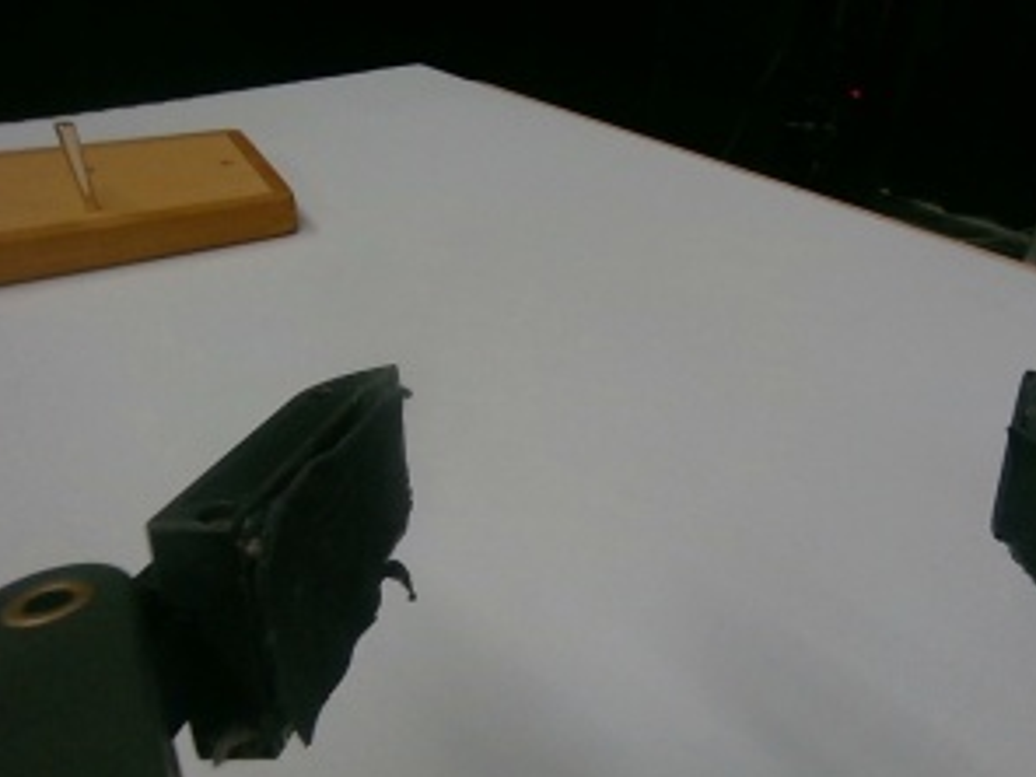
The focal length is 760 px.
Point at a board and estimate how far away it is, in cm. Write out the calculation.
Location: (78, 211)
Opposite edges: (68, 123), (93, 267)
Apparent size = √((93 - 68)² + (267 - 123)²) = 146 px
Physical size ≈ 6.3 cm
Distance = focal length × physical size / apparent size = 760 × 6.3 / 146 = 32.8 cm
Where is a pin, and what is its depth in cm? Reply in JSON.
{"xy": [71, 162], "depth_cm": 33.5}
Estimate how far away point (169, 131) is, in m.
0.51
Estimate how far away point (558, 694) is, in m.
0.19
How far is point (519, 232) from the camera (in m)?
0.42
